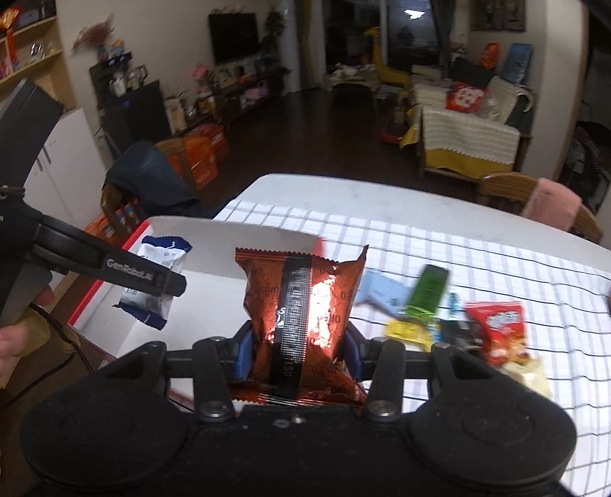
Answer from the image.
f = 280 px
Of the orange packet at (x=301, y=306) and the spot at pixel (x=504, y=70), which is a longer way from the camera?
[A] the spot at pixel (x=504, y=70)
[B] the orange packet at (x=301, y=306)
A
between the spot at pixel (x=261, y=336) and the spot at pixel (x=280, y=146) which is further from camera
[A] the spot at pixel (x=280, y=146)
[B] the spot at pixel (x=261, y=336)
A
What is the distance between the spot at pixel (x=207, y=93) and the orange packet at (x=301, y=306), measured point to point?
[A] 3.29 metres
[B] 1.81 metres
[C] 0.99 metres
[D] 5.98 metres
A
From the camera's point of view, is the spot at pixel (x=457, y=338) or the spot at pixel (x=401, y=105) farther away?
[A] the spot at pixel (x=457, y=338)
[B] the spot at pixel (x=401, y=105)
B
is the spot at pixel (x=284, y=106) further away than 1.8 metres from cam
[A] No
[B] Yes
B
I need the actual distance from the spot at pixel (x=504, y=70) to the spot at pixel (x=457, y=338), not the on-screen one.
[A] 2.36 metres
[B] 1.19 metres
A
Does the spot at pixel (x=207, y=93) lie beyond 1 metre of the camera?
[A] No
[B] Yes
B
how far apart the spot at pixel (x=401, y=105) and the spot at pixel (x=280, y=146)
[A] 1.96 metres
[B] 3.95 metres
A
